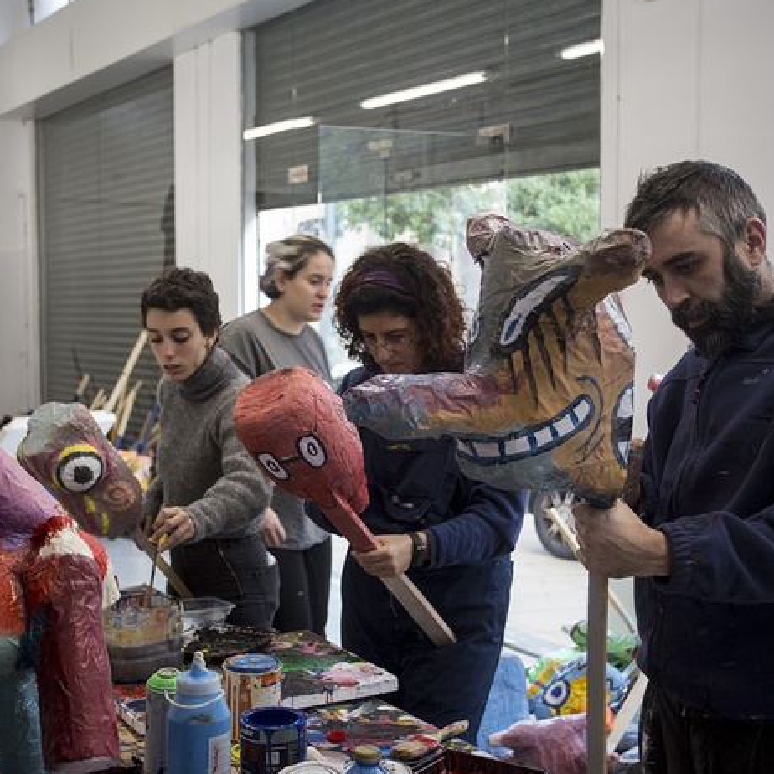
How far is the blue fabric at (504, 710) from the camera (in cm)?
282.6
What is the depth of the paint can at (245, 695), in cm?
178.9
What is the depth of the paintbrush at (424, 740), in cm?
164.4
